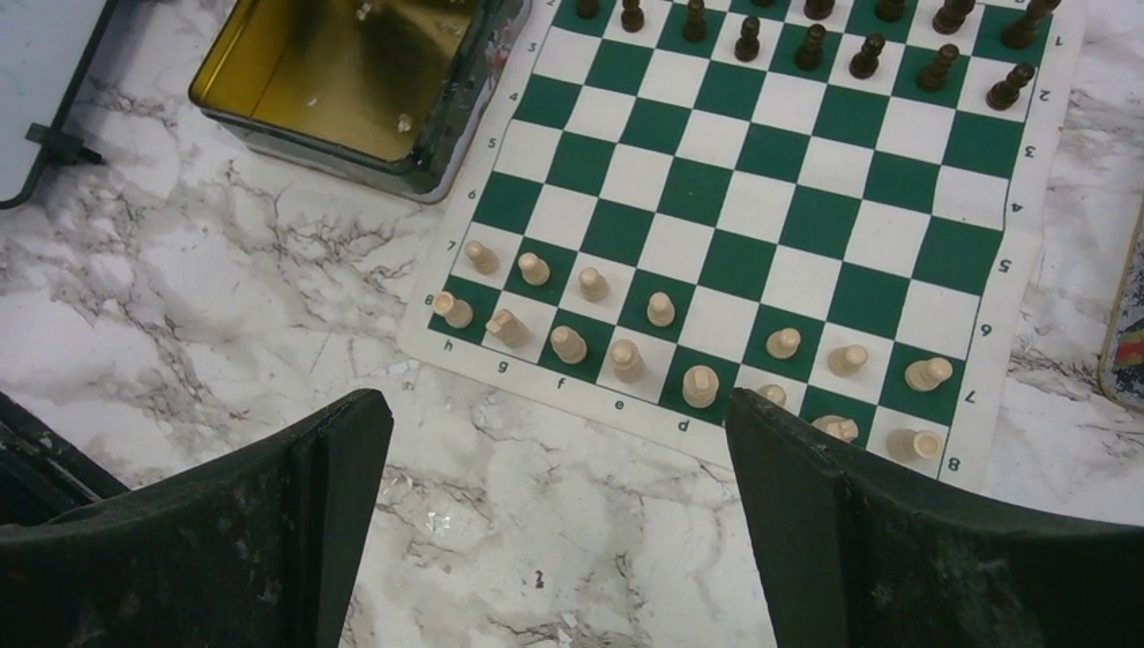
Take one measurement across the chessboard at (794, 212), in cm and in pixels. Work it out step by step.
Actual size ≈ 33.6 cm
Opposite edges: (473, 147), (1035, 261)
Size in the image = sqrt((1035 - 473)^2 + (261 - 147)^2) = 573 px
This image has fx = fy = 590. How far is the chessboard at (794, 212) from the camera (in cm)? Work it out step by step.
Distance from the camera = focal length * actual size / size in the image = 590 * 33.6 / 573 = 34.6 cm
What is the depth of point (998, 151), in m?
0.33
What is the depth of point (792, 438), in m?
0.10
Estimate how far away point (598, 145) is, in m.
0.37
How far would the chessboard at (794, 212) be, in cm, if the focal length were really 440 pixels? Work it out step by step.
Distance from the camera = focal length * actual size / size in the image = 440 * 33.6 / 573 = 25.8 cm
